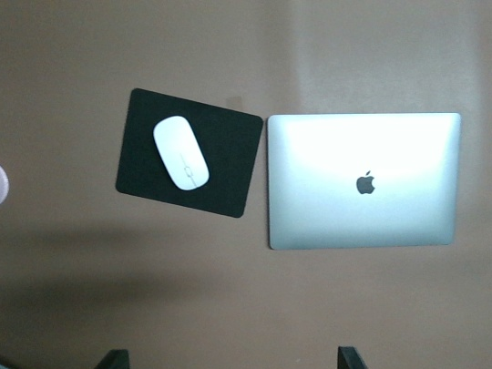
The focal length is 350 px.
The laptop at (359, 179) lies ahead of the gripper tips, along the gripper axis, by 40 cm.
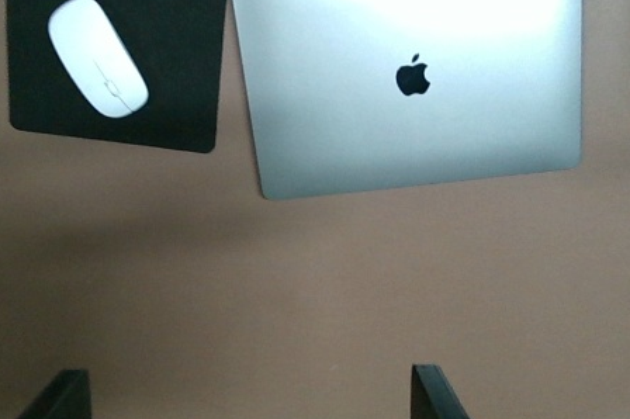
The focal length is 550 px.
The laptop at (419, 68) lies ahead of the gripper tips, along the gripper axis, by 34 cm.
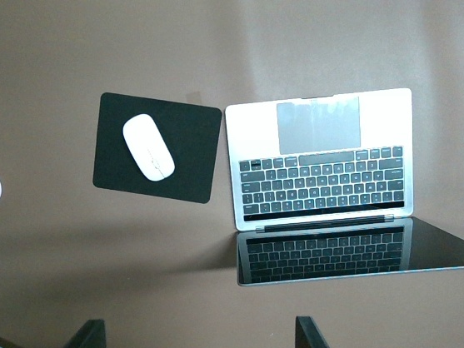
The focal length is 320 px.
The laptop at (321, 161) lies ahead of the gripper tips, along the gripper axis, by 38 cm.
